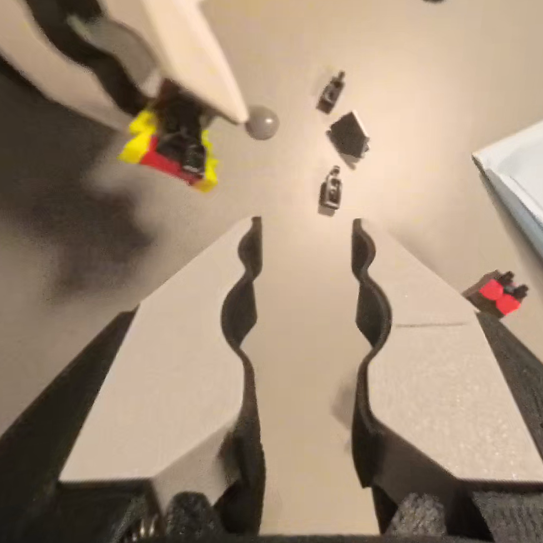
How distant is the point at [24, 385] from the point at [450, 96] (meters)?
They're about 0.257 m apart.
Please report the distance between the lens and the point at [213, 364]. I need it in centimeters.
Somewhere near 8.4 cm.
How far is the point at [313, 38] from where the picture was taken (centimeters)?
Its depth is about 24.6 cm.
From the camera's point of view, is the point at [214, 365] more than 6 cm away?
yes
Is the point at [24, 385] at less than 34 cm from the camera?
yes
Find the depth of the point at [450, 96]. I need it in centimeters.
25.3 cm, roughly.
